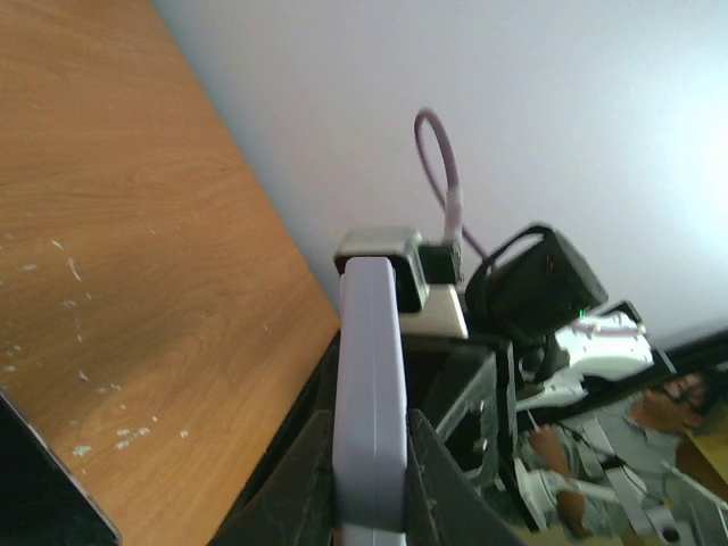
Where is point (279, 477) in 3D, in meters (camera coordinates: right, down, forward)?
(-0.012, 0.029, 0.064)

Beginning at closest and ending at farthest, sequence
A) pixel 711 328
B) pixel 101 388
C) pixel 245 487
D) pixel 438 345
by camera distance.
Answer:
pixel 438 345, pixel 101 388, pixel 245 487, pixel 711 328

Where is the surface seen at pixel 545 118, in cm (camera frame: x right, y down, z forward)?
(28.3, -23.8, 67.7)

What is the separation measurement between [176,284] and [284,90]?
433 mm

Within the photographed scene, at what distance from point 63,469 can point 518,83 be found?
714mm

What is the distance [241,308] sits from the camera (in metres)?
0.55

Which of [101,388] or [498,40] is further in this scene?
[498,40]

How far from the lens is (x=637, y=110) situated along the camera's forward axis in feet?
2.12

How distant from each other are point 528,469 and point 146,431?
1412mm

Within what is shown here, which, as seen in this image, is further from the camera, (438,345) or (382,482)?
(438,345)

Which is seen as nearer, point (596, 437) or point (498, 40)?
point (498, 40)

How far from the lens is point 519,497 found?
4.356ft

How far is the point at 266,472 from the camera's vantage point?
17.93 inches

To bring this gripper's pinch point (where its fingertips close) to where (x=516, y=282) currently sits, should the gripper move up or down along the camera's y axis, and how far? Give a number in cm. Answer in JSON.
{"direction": "up", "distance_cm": 3.0}

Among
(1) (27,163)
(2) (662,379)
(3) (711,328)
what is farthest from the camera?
(3) (711,328)

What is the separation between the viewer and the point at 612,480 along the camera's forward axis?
0.76 m

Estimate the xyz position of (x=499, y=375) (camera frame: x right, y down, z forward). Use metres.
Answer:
(0.072, 0.052, 0.229)

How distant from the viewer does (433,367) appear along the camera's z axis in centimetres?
21.2

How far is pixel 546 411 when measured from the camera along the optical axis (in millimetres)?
769

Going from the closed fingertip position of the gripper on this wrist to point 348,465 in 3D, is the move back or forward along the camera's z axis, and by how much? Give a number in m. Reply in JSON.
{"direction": "back", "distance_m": 0.028}

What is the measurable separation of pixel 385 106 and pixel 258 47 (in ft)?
0.78

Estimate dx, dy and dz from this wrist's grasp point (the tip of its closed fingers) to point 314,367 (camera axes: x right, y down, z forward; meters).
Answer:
(-0.067, 0.100, 0.547)

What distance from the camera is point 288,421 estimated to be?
52.6cm

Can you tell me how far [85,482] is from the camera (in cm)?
29.5

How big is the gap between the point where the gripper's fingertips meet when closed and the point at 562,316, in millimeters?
211

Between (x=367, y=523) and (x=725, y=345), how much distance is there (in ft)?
2.69

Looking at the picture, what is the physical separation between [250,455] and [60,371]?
0.20 metres
